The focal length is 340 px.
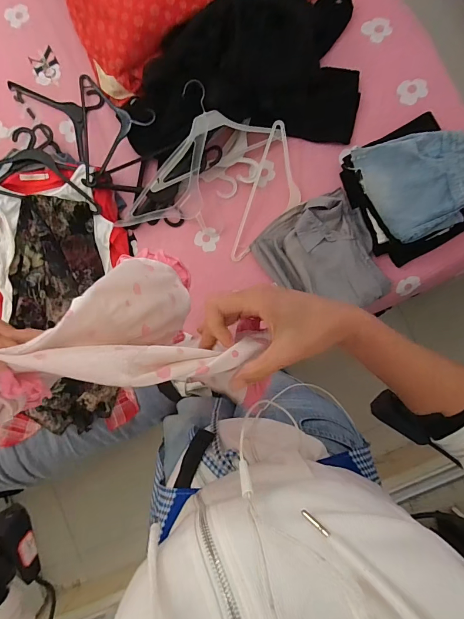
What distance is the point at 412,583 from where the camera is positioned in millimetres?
176

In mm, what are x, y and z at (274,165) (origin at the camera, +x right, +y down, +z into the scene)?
(119, -405, 955)

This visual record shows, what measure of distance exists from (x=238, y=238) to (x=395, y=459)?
0.974 m

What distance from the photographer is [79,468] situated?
4.637ft

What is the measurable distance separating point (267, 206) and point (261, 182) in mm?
73

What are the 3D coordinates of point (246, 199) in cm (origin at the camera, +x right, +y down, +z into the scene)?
(4.2, -30.9, 96.0)

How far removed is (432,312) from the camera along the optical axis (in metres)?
1.818

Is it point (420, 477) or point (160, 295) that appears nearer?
point (160, 295)

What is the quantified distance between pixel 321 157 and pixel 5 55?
997 mm

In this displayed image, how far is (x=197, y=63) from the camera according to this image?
848mm

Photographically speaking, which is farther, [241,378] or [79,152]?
[79,152]

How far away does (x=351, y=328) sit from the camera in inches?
12.04

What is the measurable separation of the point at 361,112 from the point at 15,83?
101.5cm

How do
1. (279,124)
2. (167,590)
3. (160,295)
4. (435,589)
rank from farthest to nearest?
(279,124) → (160,295) → (167,590) → (435,589)

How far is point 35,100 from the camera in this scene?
3.316ft

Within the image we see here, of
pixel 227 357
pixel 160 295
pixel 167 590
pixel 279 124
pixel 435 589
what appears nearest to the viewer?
pixel 435 589

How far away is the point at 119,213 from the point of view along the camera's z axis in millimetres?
985

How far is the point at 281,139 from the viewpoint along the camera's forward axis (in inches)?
36.76

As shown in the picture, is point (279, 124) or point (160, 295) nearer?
point (160, 295)

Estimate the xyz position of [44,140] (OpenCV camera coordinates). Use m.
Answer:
(-0.524, -0.471, 0.951)

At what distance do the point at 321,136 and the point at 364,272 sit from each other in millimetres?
412

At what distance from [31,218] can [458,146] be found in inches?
42.74

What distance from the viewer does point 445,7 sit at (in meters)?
1.506
